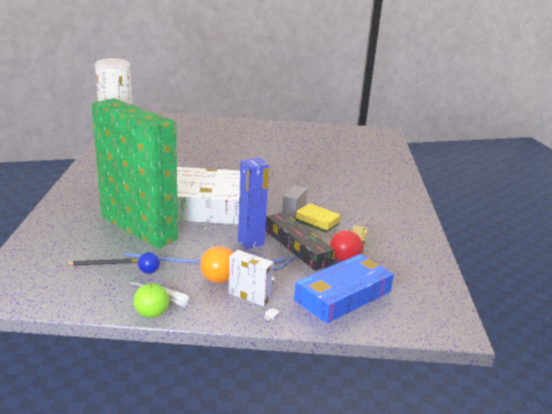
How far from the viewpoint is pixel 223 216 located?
1.41 meters

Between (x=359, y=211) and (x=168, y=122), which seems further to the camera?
(x=359, y=211)

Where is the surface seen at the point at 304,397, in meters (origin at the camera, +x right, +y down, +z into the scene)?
(0.095, 0.635, 2.038)

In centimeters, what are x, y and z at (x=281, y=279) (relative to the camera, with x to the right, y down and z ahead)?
(1.1, 14.4, 122.0)

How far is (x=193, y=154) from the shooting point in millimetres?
1768

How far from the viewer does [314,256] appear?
48.92 inches

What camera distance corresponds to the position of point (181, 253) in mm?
1286

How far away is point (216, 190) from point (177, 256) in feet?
0.71

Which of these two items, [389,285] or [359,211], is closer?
[389,285]

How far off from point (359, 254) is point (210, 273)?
304 millimetres

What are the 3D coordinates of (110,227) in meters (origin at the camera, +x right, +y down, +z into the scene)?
(-0.369, 0.045, 1.368)

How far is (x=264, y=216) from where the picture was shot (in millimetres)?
1303

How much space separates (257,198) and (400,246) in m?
0.34

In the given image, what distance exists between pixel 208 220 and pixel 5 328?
50.1cm

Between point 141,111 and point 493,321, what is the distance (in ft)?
5.92

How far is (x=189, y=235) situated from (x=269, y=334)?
379 millimetres

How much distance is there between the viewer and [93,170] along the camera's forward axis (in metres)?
1.63

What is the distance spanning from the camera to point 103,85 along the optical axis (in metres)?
1.34

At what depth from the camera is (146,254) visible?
1194mm

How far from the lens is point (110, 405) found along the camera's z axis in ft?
6.41
